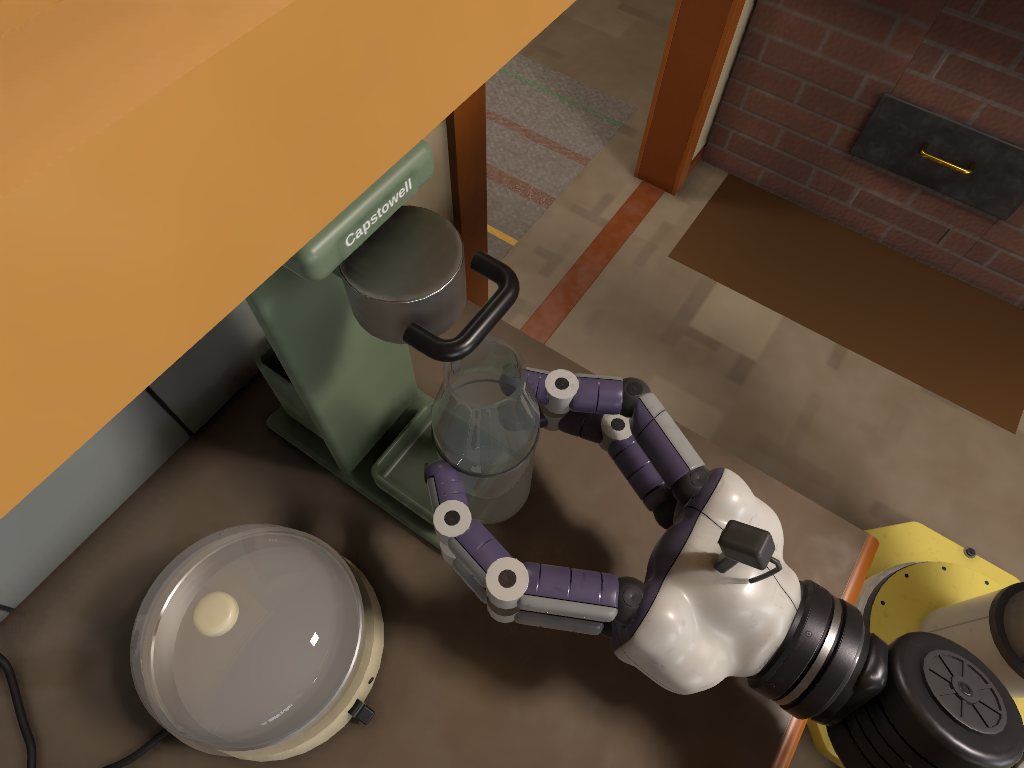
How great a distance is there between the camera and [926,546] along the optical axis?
4.831 feet

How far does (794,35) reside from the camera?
1676 mm

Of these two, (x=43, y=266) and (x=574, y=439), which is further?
(x=574, y=439)

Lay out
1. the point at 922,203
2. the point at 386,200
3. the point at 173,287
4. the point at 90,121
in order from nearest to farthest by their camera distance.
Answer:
1. the point at 90,121
2. the point at 173,287
3. the point at 386,200
4. the point at 922,203

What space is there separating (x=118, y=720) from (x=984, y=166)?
2030mm

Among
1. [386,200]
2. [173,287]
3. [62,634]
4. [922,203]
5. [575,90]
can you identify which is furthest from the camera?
[575,90]

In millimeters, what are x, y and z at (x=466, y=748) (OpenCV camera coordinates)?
(-37, 296, 531)

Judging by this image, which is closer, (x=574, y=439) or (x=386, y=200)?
(x=386, y=200)

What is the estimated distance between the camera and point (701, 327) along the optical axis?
5.917 feet

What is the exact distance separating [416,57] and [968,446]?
1916 mm

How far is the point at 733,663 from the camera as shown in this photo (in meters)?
0.42

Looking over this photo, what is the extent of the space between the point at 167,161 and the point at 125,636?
0.59 metres

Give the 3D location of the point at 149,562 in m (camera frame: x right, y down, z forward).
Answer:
(-0.331, 0.163, 0.597)

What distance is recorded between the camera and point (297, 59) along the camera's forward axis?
121 mm

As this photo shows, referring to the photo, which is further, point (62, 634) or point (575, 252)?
point (575, 252)

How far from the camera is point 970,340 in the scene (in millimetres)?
1803

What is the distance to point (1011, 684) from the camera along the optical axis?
107.6cm

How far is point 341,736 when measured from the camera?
533mm

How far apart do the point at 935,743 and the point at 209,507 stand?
594mm

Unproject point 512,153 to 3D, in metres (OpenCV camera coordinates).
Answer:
(0.002, -0.746, 2.113)

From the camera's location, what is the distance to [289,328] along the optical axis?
1.384 feet

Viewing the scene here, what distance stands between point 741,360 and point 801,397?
17.7cm

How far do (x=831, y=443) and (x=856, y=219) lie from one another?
2.459ft
